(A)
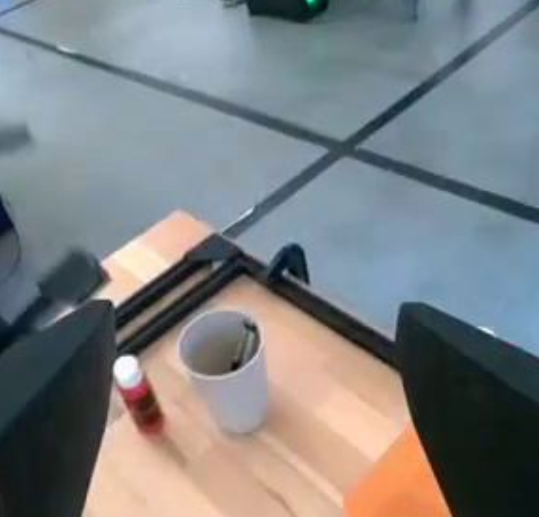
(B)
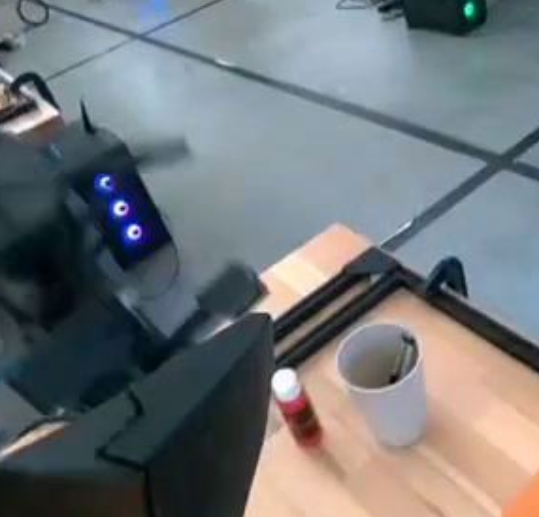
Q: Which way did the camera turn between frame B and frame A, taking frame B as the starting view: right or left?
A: right
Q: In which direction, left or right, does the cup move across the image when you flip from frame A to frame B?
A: right
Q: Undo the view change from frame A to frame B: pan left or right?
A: right
